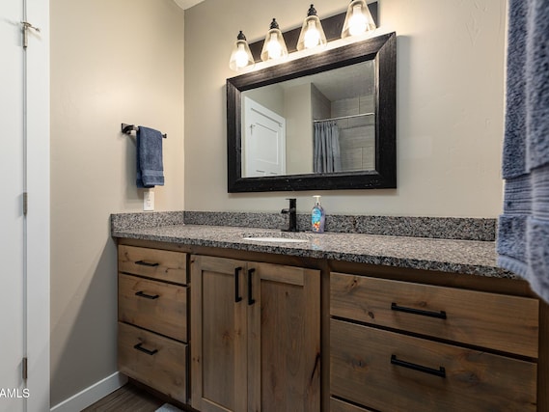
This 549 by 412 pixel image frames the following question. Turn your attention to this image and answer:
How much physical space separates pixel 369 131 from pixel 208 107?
1.07 metres

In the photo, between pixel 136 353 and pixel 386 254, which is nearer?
pixel 386 254

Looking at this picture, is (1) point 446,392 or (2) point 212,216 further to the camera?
(2) point 212,216

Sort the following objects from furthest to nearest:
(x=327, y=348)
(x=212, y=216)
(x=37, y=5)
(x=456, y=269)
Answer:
(x=212, y=216) > (x=37, y=5) > (x=327, y=348) > (x=456, y=269)

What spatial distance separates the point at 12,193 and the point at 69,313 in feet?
2.06

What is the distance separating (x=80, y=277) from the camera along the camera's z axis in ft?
4.59

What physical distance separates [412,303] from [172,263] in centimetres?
100

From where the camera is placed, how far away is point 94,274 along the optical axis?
1.46 metres

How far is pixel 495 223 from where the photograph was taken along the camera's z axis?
3.84 ft

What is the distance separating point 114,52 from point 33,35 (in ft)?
1.31

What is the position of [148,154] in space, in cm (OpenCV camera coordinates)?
(-74, -30, 163)

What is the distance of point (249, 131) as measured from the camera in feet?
5.79

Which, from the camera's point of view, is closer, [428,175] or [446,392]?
[446,392]

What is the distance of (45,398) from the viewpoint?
49.2 inches

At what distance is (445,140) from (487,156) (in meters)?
0.17

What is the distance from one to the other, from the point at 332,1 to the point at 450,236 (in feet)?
4.27

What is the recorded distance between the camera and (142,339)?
56.3 inches

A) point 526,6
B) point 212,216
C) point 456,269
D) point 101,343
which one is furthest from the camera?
point 212,216

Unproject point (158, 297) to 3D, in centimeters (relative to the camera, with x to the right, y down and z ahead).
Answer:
(-57, 45, 137)

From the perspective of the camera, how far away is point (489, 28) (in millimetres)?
1182

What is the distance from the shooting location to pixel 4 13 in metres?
1.13

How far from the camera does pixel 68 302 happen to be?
1354 mm

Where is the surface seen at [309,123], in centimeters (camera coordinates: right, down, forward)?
(19, -45, 157)
